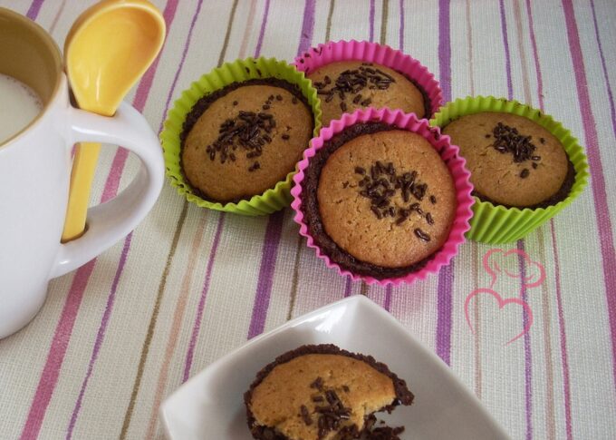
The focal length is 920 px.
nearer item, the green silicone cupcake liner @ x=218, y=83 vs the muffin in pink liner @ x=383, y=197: muffin in pink liner
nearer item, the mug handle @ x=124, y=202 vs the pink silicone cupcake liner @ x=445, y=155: mug handle
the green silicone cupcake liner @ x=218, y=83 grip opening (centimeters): 6.9
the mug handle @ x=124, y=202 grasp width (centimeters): 3.5
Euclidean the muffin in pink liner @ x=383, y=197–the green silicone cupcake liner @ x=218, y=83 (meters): 0.104
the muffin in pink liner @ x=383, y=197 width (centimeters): 6.7
